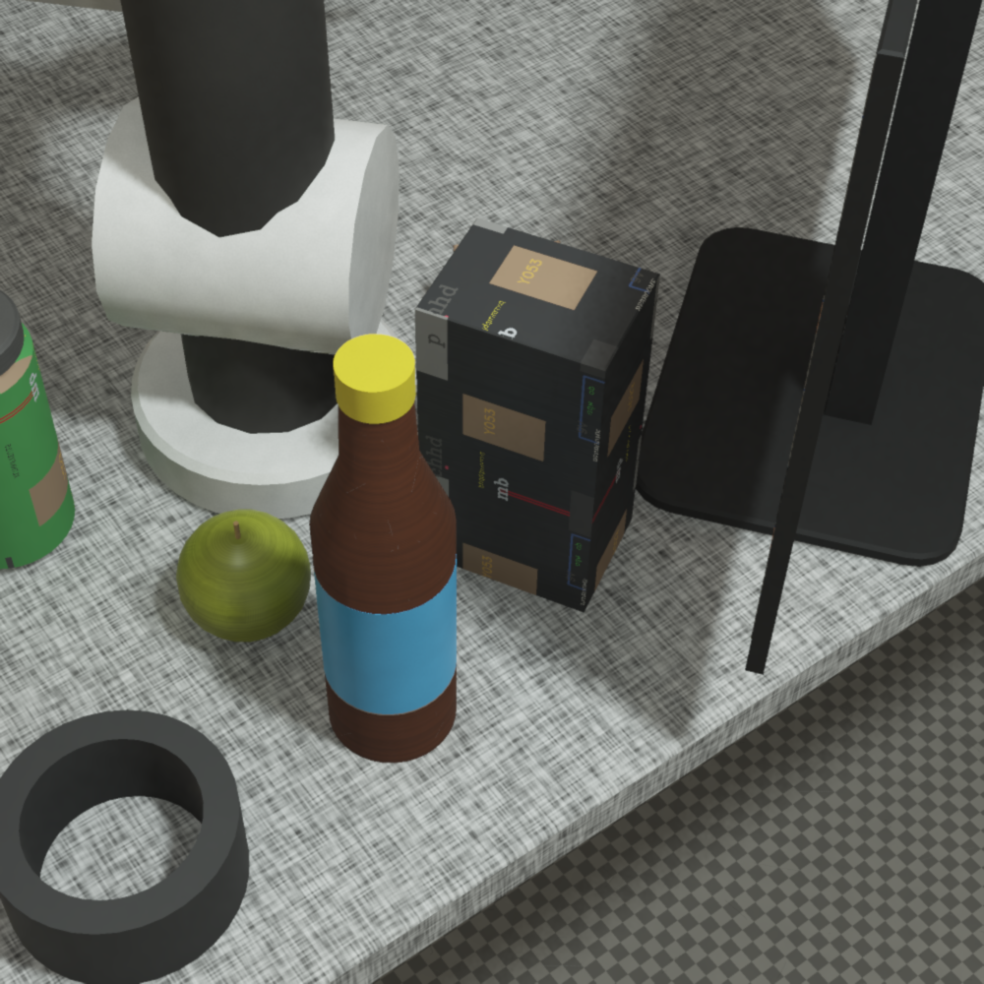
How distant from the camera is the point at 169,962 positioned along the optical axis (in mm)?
738

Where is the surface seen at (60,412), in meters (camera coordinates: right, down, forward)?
(-0.231, -0.042, 0.950)

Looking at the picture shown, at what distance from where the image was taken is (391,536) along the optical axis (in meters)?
0.697

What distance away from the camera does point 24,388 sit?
0.804 meters

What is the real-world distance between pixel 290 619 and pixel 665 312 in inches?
11.93

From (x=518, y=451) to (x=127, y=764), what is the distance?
22.1cm

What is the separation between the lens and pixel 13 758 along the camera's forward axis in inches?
31.95

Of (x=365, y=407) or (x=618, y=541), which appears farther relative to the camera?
(x=618, y=541)

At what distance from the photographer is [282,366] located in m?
0.860

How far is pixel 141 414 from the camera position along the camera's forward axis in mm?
904

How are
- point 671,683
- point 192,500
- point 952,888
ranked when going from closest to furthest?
point 671,683
point 192,500
point 952,888

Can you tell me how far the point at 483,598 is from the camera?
87.4 cm

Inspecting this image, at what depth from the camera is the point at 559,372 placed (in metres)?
0.751

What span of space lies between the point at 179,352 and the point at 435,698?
25.9cm

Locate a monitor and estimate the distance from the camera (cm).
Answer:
[765,338], 97.9 cm

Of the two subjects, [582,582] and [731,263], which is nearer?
[582,582]

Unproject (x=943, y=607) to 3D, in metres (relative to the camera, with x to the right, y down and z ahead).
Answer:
(0.454, 0.116, 1.787)

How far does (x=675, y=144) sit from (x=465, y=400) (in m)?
0.380
